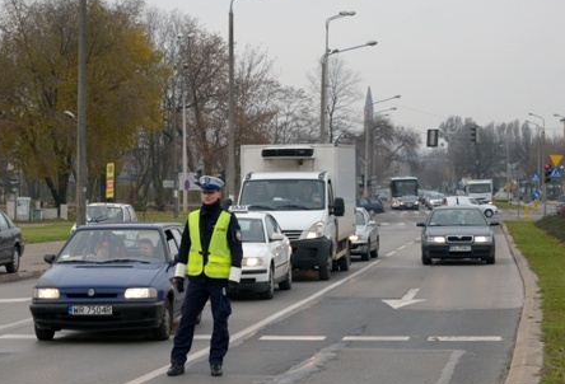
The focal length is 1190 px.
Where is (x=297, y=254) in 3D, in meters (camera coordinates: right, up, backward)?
(0.31, -1.32, -24.92)

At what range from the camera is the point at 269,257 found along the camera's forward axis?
20.5 m

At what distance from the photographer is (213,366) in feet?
37.5

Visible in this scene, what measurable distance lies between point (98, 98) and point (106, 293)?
55.2 m

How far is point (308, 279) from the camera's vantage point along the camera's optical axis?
26095 millimetres

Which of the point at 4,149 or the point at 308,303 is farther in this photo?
the point at 4,149

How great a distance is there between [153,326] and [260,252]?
21.5ft

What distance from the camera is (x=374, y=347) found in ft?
45.7

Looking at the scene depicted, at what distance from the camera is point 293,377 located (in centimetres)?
1151

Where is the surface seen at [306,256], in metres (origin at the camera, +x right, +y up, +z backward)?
(0.49, -1.35, -25.00)

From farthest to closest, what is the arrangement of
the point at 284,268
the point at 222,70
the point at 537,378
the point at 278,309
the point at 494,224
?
1. the point at 222,70
2. the point at 494,224
3. the point at 284,268
4. the point at 278,309
5. the point at 537,378

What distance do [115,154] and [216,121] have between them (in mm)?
11460

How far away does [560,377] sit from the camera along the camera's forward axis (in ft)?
34.4

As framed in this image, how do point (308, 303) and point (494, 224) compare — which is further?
point (494, 224)

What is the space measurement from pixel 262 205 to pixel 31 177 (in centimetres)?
4627

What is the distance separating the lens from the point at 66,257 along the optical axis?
1512 cm

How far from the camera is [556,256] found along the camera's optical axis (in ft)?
104

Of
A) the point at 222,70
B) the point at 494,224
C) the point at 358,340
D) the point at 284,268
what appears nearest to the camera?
the point at 358,340

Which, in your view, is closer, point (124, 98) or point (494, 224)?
point (494, 224)

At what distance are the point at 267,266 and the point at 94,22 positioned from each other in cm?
5029

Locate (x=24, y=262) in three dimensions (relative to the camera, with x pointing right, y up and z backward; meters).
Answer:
(-6.89, -1.89, -31.68)

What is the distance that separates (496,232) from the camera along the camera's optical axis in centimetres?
5637

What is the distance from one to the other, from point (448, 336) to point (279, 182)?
11754mm
